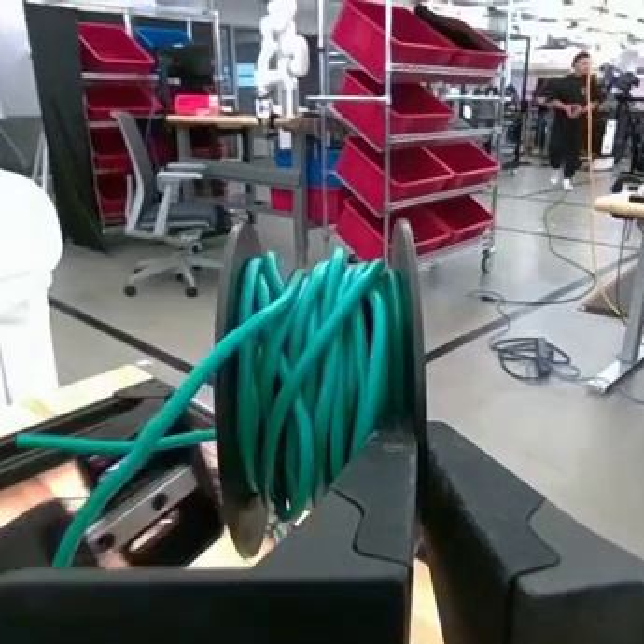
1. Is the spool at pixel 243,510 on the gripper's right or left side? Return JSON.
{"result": "left"}
